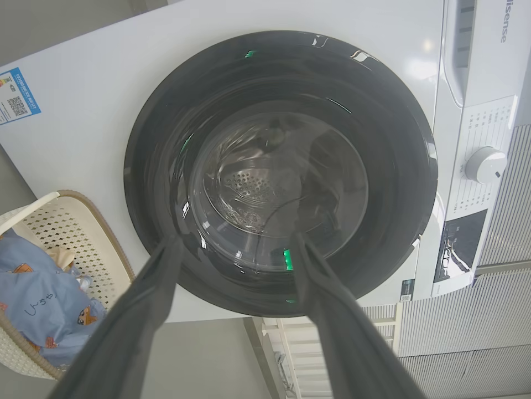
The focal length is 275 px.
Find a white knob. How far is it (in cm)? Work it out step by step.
Location: (484, 164)
Edge pixels: (476, 182), (494, 148)
Apparent size = sqrt((494 - 476)^2 + (182 - 148)^2) = 38 px
Actual size ≈ 5.3 cm
Depth = focal length * actual size / apparent size = 275 * 5.3 / 38 = 38.4 cm
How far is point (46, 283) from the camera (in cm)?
41.3
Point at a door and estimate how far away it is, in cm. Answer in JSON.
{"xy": [386, 139], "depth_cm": 36.4}
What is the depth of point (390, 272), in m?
0.448
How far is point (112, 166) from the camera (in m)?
0.437
